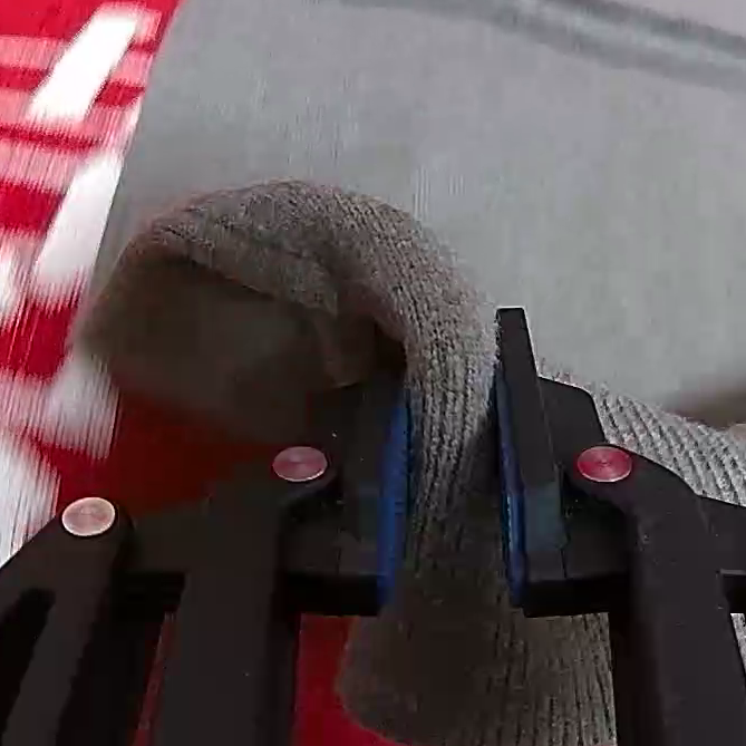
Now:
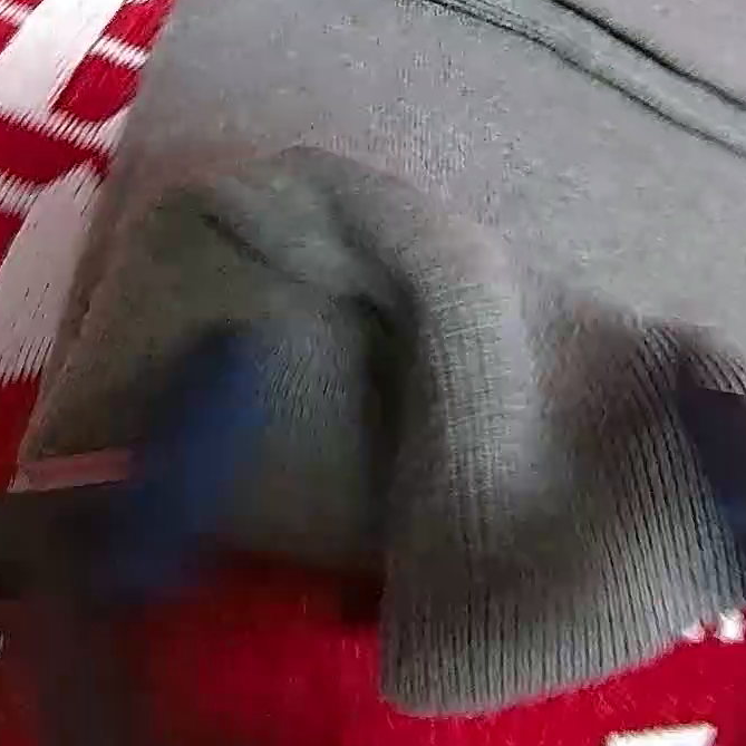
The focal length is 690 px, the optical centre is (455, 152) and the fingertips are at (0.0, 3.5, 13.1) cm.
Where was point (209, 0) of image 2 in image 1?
[193, 20]
